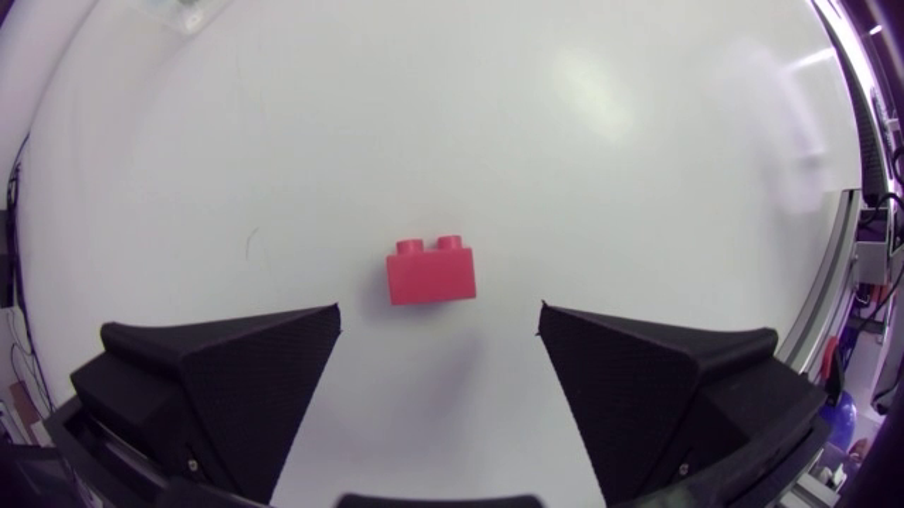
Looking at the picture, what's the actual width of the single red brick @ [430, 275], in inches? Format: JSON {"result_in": 0.8}
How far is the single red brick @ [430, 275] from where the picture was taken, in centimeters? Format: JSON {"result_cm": 11.3}
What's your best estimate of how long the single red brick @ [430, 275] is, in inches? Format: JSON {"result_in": 1.2}
